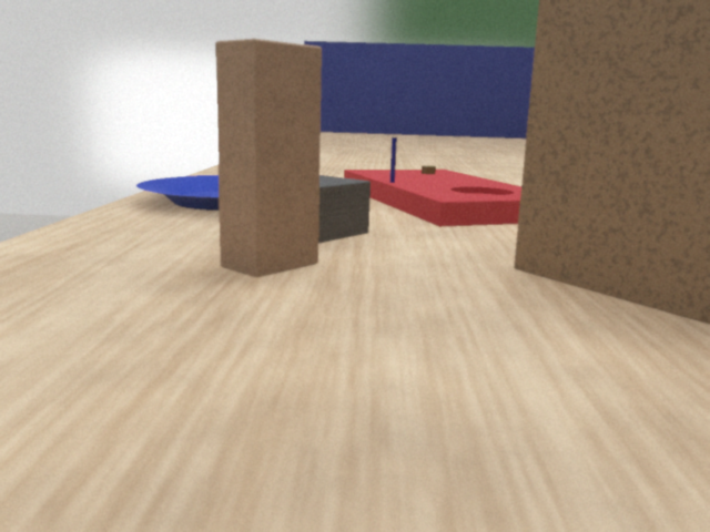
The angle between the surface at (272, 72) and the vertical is 0 degrees.
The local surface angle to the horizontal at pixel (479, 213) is 90 degrees.
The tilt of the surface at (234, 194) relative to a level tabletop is 90 degrees.
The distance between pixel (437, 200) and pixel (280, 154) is 17.5cm.
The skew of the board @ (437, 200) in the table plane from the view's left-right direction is 71 degrees.
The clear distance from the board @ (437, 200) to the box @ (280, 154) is 13.7cm.
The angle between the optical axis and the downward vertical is 76 degrees.
